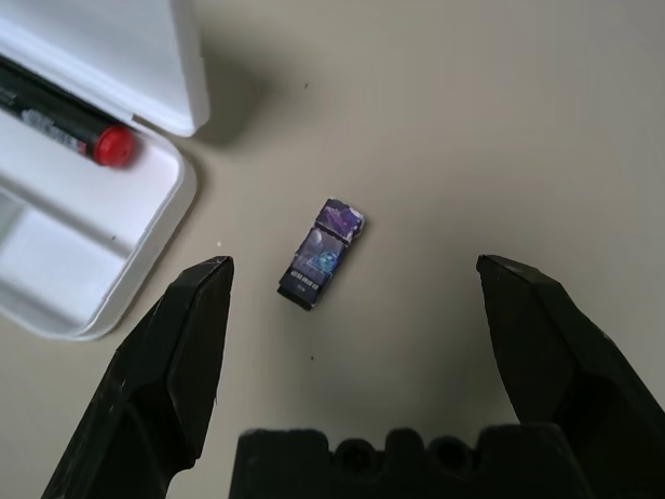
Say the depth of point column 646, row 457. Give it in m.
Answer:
About 0.067 m.
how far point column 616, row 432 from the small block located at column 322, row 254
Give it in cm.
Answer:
My estimate is 10.8 cm.
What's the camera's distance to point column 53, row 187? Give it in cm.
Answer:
Roughly 17.2 cm from the viewpoint.
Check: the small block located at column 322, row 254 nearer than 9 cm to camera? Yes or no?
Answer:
No
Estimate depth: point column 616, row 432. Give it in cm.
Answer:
Roughly 7.3 cm from the viewpoint.
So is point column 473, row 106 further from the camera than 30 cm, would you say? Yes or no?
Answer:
No
